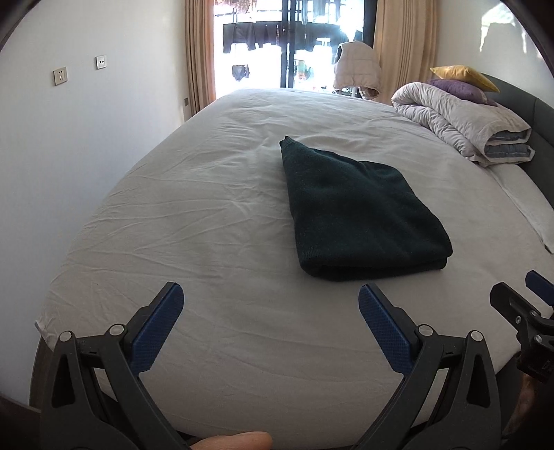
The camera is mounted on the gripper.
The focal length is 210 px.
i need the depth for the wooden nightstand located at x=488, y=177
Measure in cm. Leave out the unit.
Not in this picture
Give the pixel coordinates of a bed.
x=215, y=194
